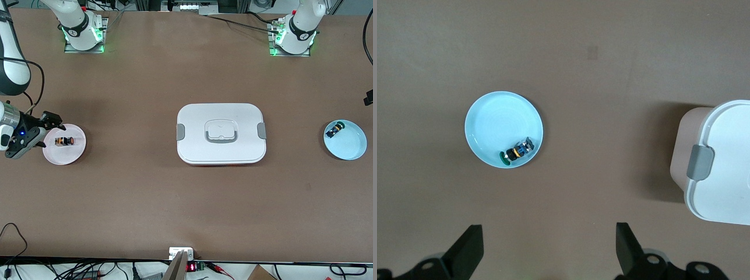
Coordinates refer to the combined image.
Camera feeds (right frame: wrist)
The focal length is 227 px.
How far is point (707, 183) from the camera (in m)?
0.41
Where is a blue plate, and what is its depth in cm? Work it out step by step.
Pixel: (494, 125)
Opposite edges: (464, 129), (543, 129)
Size in the image = 543 - 464 = 79 px
True size ~ 18.6 cm
Depth = focal length * true size / size in the image = 227 * 18.6 / 79 = 53.4 cm
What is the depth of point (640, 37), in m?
0.50
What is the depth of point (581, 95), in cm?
52.8
